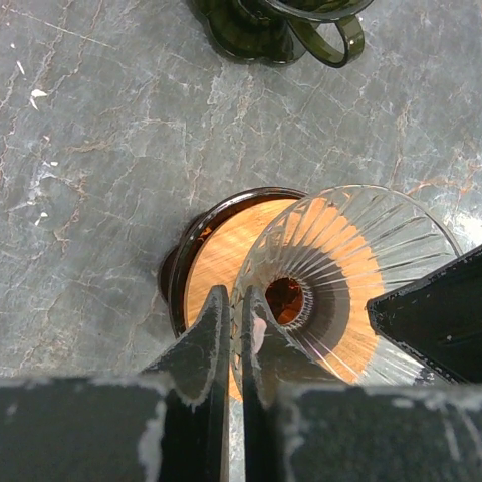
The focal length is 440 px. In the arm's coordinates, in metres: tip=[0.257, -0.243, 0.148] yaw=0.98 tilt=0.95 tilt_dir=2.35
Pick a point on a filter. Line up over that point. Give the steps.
Filter: at (355, 241)
Spot straight below the gripper: (180, 279)
Gap right in the picture ≈ 0.070 m
Gap up in the picture ≈ 0.021 m
Picture right, in the arm's axes = (cos(yaw), sin(yaw)) = (cos(0.98), sin(0.98)) = (0.557, 0.830)
Picture up, in the arm's axes = (-sin(yaw), cos(yaw)) = (-0.830, 0.557)
Move = gap right × picture right + gap up × picture up = 0.070 × (0.557, 0.830) + 0.021 × (-0.830, 0.557) = (0.022, 0.070) m
Goal = tip + move = (0.257, -0.243) + (0.022, 0.070) = (0.279, -0.173) m
Length of the move = √(0.022² + 0.070²) = 0.073 m
Lined up to begin with (within 0.02 m)? 0.073 ≥ 0.02, so no
